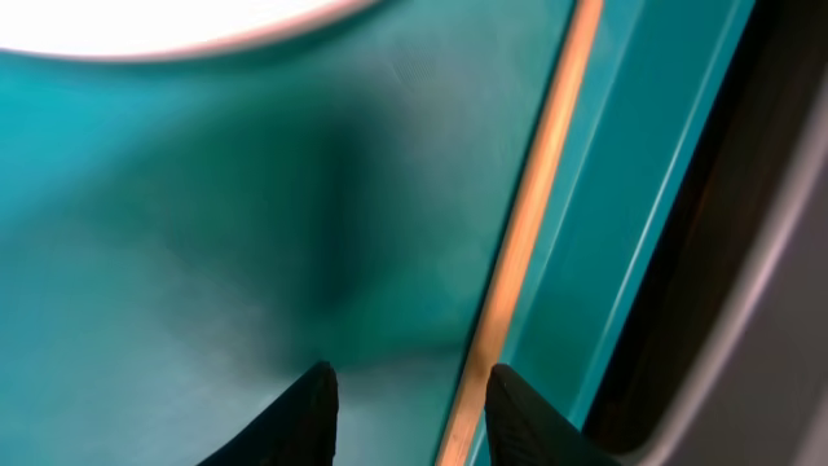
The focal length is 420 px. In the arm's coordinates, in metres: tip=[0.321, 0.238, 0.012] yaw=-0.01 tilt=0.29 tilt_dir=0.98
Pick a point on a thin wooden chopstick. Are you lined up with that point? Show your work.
Thin wooden chopstick: at (553, 127)
Going straight down, the gripper lands at: (401, 358)
Offset right in the picture: about 0.037 m
Offset up in the picture: about 0.057 m
Picture right, in the arm's axes = (cos(yaw), sin(yaw)) = (cos(-0.01), sin(-0.01)) = (1.000, -0.010)
Picture up, in the arm's axes = (-sin(yaw), cos(yaw)) = (0.010, 1.000)
Move = offset right * picture right + offset up * picture up = 0.037 * (1.000, -0.010) + 0.057 * (0.010, 1.000) = (0.038, 0.057) m
New position = tip + move = (0.321, 0.238) + (0.038, 0.057) = (0.359, 0.295) m
Length of the move = sqrt(0.038^2 + 0.057^2) = 0.069 m
Lined up (within 0.02 m)? 0.069 >= 0.02, so no
